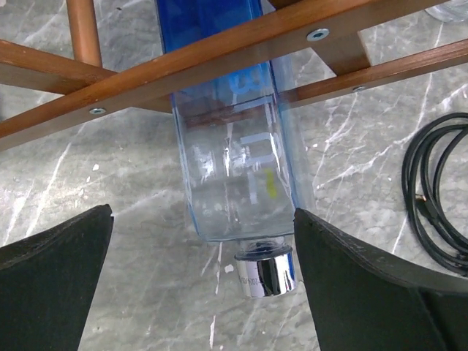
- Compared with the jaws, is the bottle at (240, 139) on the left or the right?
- right
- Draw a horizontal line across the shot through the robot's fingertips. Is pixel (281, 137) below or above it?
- above
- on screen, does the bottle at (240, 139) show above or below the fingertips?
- above
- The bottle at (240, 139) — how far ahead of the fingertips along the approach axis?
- 36 millimeters
